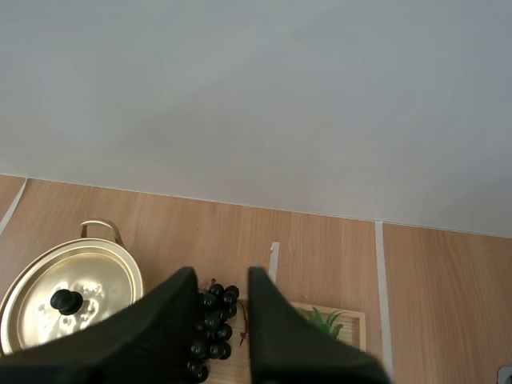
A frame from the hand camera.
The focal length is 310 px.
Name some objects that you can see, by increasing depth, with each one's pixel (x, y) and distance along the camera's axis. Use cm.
- green plant: [326, 326], 37.3 cm
- gold metal pot: [74, 286], 38.8 cm
- wooden tray: [234, 370], 39.7 cm

